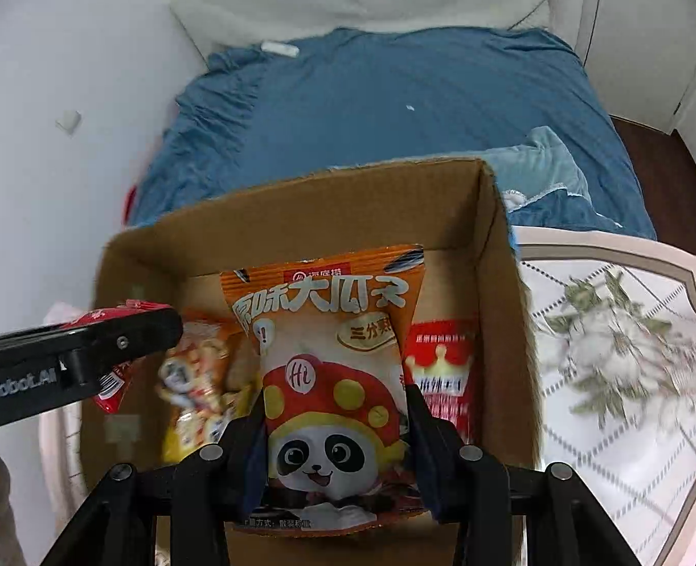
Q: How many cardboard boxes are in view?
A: There is one cardboard box.
Q: If I drew a straight line from the orange panda packet at pixel (x=329, y=368) to point (x=567, y=262), how long would it be in inches?
A: approx. 10.4 inches
Q: distance from camera to the orange panda packet at pixel (x=329, y=368) in inches?
A: approx. 3.9 inches
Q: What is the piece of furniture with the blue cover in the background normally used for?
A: It is a bed, which is used for sleeping or resting.
Q: Need to know if point (x=587, y=376) is further from the camera than point (x=319, y=44).
A: no
Q: how much deeper in the frame is point (x=210, y=160) than point (x=311, y=465)
(Unit: inches)
A: approx. 31.3 inches
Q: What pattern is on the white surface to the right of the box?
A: It has pale flowers with leaves and crossing dotted lines.
